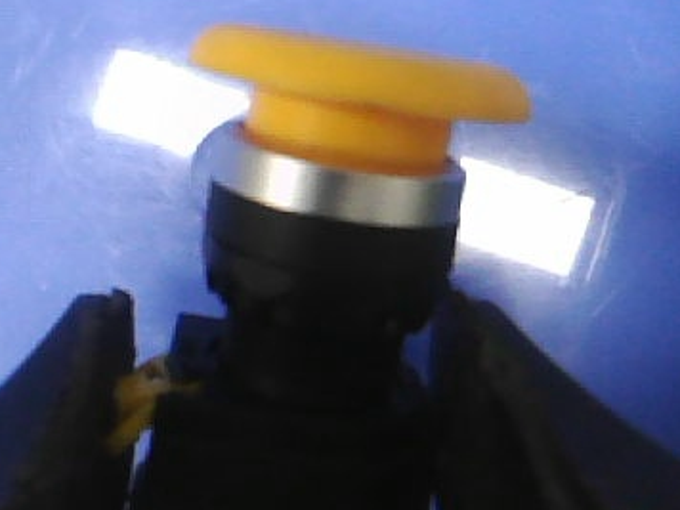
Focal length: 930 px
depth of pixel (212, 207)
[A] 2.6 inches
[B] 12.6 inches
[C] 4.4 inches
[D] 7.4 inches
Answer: [C] 4.4 inches
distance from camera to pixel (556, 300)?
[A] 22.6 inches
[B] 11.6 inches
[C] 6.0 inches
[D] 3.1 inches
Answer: [C] 6.0 inches
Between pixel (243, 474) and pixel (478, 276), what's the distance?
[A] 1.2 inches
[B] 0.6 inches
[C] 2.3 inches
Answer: [C] 2.3 inches
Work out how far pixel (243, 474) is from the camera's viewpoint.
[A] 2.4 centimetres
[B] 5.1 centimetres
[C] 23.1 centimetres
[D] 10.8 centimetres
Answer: [D] 10.8 centimetres
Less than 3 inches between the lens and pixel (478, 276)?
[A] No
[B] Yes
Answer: [A] No
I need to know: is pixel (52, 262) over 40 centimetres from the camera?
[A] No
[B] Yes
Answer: [A] No
